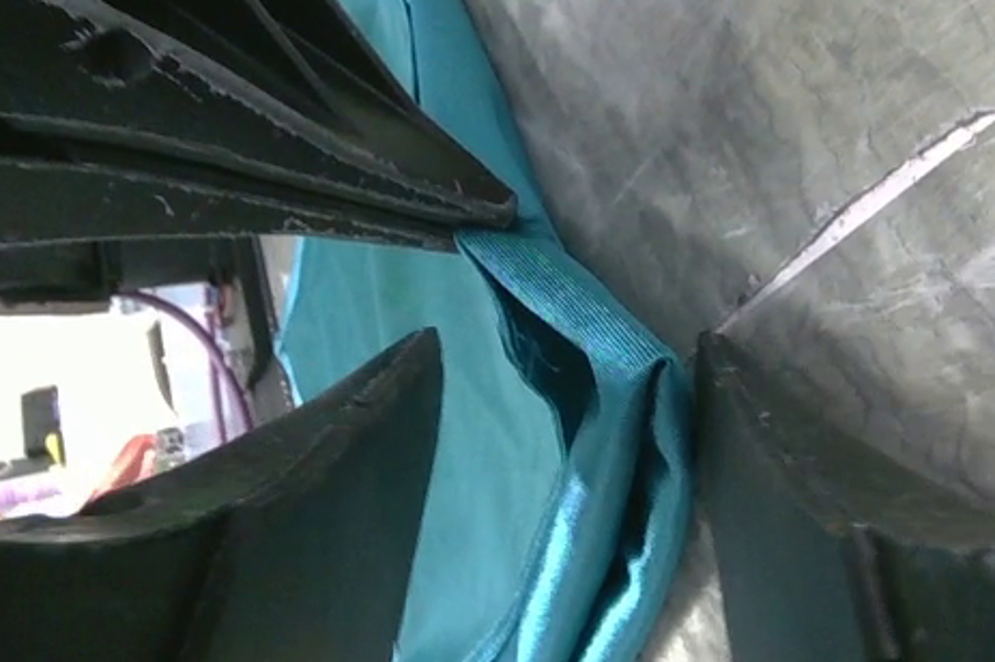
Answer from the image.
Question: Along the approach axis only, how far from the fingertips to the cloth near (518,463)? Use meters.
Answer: 0.015 m

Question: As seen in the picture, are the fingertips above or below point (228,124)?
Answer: below

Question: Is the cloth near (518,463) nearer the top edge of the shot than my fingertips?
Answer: no

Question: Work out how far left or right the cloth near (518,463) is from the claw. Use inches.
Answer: 0.6 in to the left

